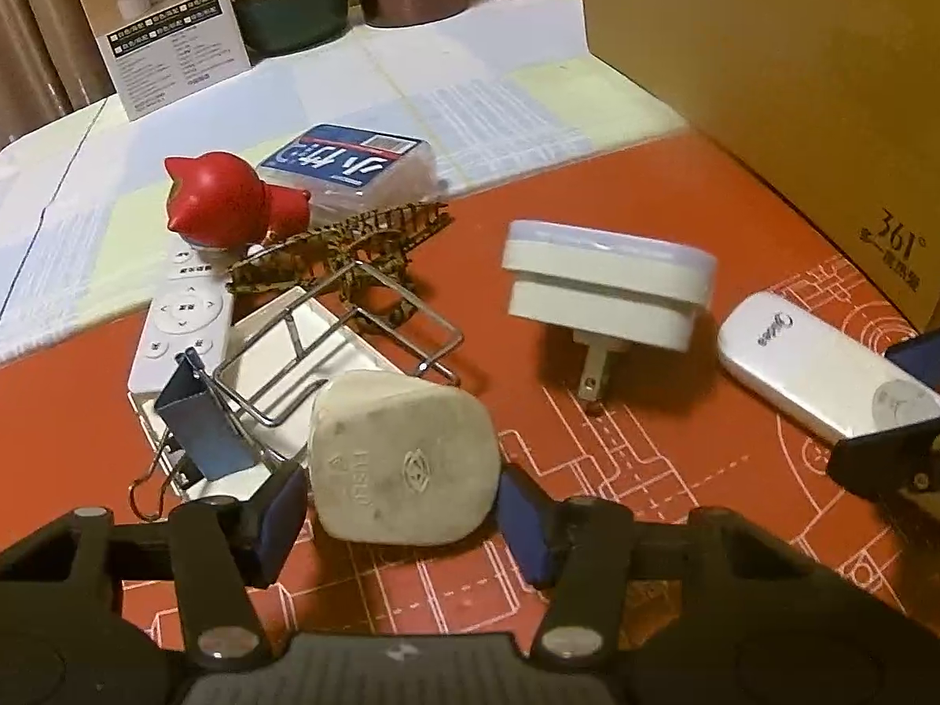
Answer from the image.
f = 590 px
**Question:** Does `assert z(the tissue pack) >= z(the blue binder clip)` pass, with z the distance along the camera's optical axis?
**Answer:** Yes

**Question:** Keeping the white night-light adapter visible while masking the white Midea remote, from which side of the image should a card slide in: left or right?
**Answer:** Right

**Question:** If a crop box centered on the blue binder clip were slid until it was centered on the off-white chunky plug, would it slide right or left?
**Answer:** Right

**Question:** Which half of the photo, left or right, would you crop off to keep the blue binder clip?
**Answer:** Right

**Question:** To pan the camera from the white Midea remote toward the off-white chunky plug, which way should it turn, left or right?
**Answer:** Left

**Question:** In an unmirrored copy of the camera image, which side of the tissue pack would the white night-light adapter appear on: right or left?
**Answer:** Right

